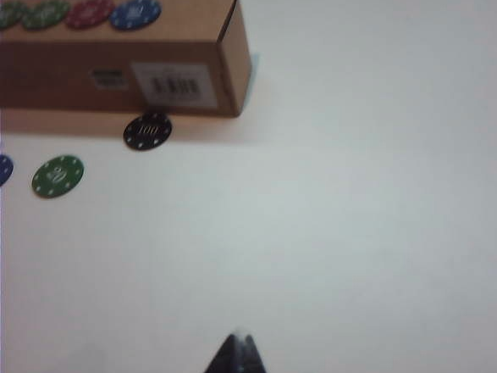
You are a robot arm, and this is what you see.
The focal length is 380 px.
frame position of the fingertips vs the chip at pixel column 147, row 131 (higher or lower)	lower
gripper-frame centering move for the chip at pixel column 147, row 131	left: 10 cm, down: 4 cm
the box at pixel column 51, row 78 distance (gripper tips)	30 cm
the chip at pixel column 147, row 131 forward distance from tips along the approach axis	23 cm
